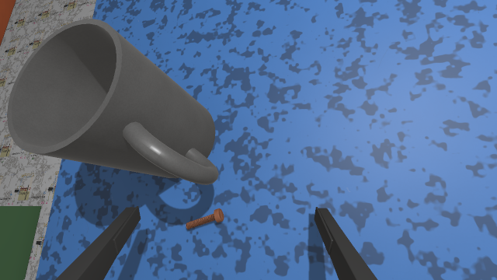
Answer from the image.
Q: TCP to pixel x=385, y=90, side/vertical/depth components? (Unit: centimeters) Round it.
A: It needs 11 centimeters to the right, 7 centimeters up and 4 centimeters forward.
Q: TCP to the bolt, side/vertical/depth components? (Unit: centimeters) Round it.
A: It needs 2 centimeters to the left, 2 centimeters down and 2 centimeters forward.
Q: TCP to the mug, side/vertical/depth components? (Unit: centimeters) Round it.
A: It needs 4 centimeters to the left, 7 centimeters up and 1 centimeter back.
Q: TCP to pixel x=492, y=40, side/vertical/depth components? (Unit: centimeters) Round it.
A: It needs 17 centimeters to the right, 10 centimeters up and 4 centimeters forward.
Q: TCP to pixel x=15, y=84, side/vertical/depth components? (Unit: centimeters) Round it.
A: It needs 11 centimeters to the left, 8 centimeters up and 1 centimeter forward.
